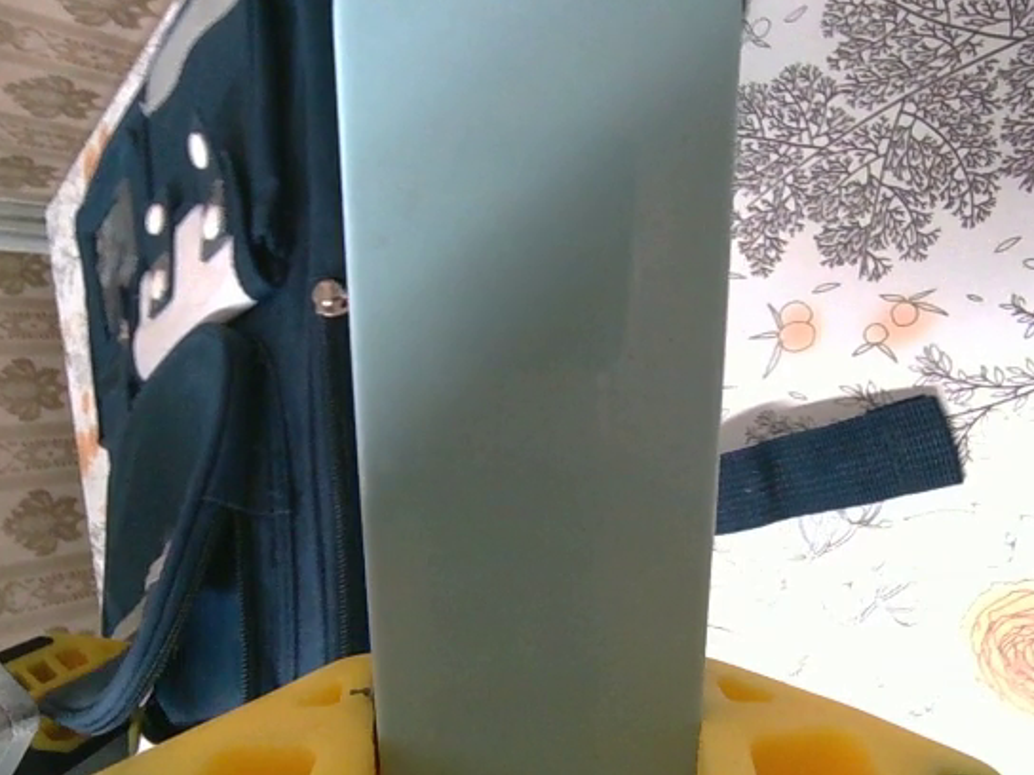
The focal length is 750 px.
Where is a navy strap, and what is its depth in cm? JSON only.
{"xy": [879, 456], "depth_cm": 20.6}
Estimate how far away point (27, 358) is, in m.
0.78
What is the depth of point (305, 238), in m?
0.27
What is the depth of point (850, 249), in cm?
20.8
